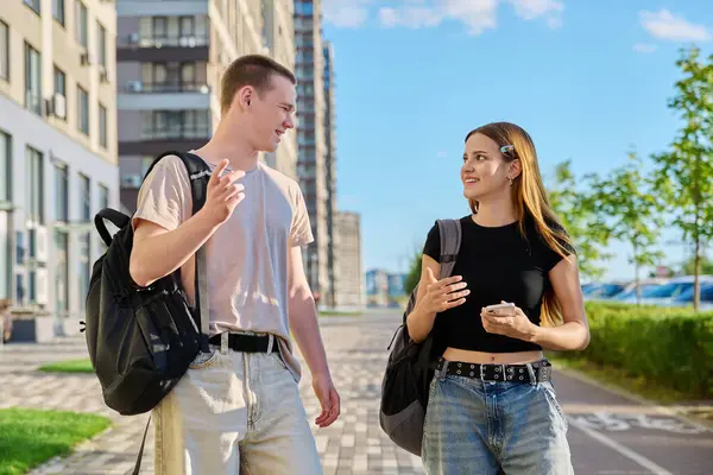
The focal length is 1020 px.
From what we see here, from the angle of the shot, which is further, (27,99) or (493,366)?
(27,99)

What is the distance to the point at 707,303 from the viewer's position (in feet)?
81.0

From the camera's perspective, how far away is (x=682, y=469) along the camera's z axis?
26.3 feet

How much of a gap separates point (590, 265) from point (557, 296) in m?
26.4

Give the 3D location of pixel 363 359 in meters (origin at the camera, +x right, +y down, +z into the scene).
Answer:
(0.13, 2.49, 20.78)

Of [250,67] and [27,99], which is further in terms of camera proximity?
[27,99]

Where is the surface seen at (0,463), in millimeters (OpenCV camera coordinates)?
(-2627, 1671, 7516)

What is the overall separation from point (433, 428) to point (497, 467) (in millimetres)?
258

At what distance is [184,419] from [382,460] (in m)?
5.37

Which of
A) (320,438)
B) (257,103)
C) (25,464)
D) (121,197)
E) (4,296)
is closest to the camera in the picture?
(257,103)

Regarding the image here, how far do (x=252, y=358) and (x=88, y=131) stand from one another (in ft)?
116

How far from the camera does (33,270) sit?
29.2 metres

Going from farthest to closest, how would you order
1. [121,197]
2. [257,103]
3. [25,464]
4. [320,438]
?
[121,197]
[320,438]
[25,464]
[257,103]

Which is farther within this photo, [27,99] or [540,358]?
[27,99]

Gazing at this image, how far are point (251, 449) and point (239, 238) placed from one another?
673mm

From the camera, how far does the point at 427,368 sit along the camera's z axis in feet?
11.9

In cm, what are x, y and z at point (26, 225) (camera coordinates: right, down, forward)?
(-927, -35, 2862)

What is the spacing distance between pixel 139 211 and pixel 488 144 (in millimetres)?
1332

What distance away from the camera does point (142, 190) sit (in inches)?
126

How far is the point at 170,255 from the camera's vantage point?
2949mm

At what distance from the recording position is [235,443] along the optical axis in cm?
316

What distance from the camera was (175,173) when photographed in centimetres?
316

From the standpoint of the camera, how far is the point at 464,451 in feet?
11.4
